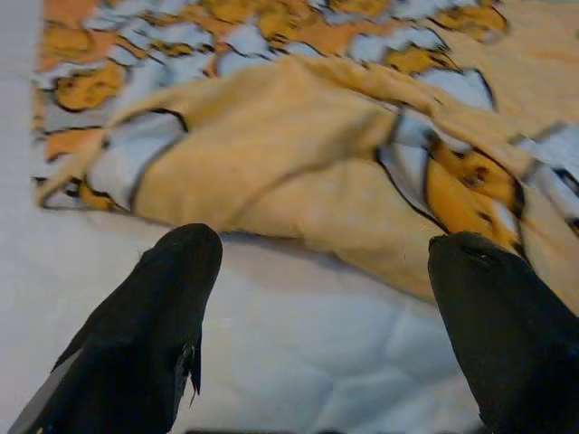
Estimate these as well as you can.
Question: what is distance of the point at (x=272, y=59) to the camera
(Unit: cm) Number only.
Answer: 50.8

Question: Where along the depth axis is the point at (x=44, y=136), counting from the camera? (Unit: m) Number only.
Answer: 0.448

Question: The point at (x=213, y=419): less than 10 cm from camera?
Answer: No

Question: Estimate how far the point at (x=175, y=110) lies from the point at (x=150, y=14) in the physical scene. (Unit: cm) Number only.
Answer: 46.7

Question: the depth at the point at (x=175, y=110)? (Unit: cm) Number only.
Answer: 35.5

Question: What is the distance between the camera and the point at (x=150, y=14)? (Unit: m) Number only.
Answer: 0.690

